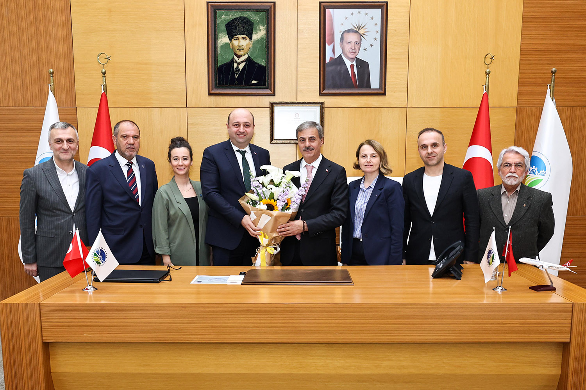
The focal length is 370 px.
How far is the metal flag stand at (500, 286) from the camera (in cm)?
163.7
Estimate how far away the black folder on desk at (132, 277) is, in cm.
181.1
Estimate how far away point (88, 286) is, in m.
1.650
